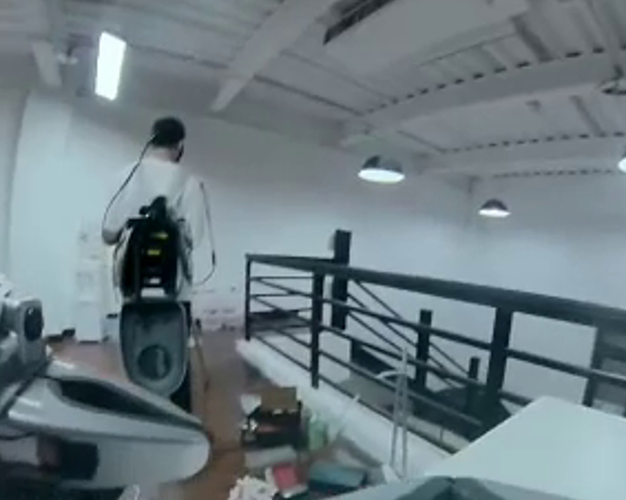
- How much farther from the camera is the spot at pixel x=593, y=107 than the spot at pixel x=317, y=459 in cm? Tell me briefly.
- It's 124 cm deeper.
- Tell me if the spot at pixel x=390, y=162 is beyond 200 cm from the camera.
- yes
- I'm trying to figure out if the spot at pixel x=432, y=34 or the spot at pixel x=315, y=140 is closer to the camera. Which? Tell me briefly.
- The spot at pixel x=432, y=34 is closest.
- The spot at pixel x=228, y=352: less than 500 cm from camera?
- yes
